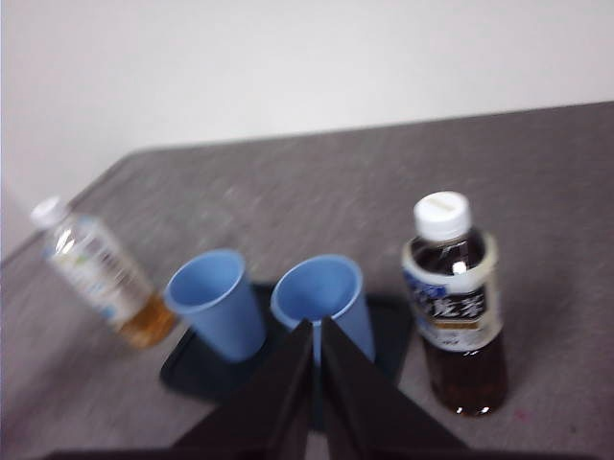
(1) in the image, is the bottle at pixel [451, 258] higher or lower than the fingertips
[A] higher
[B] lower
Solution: A
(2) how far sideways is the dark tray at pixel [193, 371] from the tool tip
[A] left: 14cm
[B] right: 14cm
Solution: A
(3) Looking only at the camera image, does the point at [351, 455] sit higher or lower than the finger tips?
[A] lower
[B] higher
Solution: A
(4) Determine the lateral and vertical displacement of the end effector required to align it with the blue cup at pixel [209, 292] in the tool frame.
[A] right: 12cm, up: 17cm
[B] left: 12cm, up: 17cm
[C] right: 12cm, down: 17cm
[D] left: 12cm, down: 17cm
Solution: D
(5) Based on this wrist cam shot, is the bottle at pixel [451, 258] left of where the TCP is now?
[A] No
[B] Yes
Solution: A
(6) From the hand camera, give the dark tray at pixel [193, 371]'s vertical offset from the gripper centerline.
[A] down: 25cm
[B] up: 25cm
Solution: A
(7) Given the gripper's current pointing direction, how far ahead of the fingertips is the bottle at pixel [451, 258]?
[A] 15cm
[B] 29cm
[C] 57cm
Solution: A
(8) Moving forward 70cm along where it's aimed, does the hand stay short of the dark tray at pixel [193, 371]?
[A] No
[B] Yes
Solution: A
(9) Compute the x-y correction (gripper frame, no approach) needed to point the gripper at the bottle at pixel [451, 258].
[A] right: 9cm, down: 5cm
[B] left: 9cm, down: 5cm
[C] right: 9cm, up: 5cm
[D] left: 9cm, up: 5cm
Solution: A
